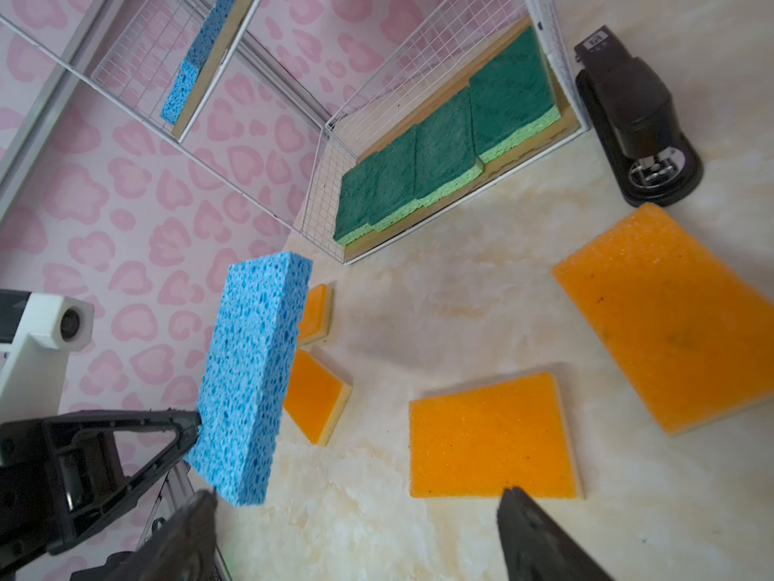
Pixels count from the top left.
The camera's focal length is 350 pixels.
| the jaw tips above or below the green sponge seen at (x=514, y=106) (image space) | Below. |
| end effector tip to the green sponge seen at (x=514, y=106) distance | 34.7 centimeters. |
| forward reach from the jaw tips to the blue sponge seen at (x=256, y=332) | 10.6 centimeters. |
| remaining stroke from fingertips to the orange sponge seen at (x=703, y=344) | 8.7 centimeters. |
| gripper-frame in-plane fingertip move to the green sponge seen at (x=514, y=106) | Right: 14.9 centimeters, then up: 10.2 centimeters. |
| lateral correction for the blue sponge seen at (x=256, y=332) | Left: 5.3 centimeters. |
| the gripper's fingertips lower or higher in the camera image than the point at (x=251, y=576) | Higher. |
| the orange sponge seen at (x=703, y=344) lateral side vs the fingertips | Right. |
